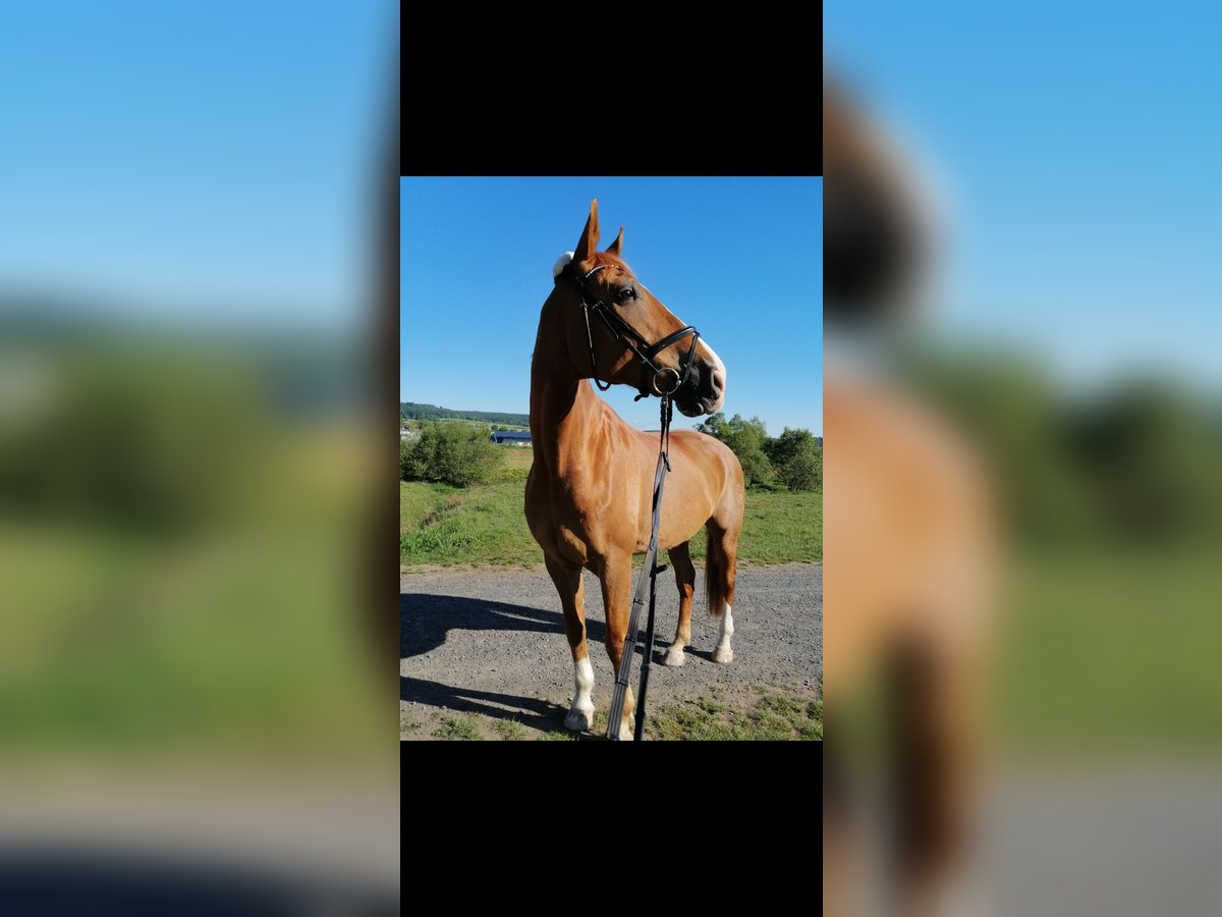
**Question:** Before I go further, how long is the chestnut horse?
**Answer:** Around 2.37 m

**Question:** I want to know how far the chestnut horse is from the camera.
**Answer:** Around 3.37 m

